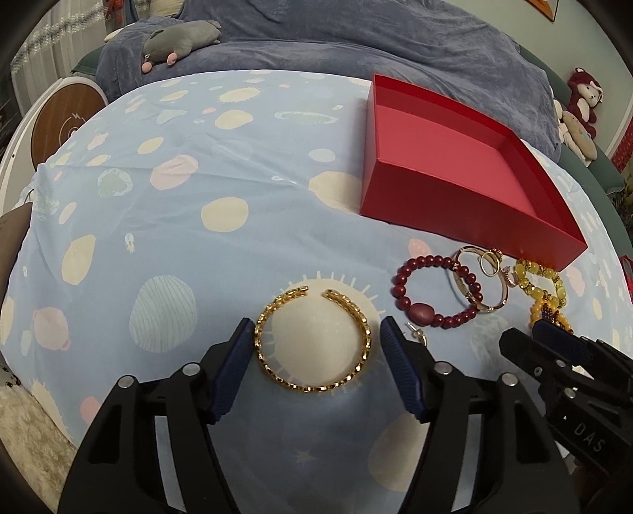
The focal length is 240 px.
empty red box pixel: (x=454, y=158)
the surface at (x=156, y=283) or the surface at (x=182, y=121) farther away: the surface at (x=182, y=121)
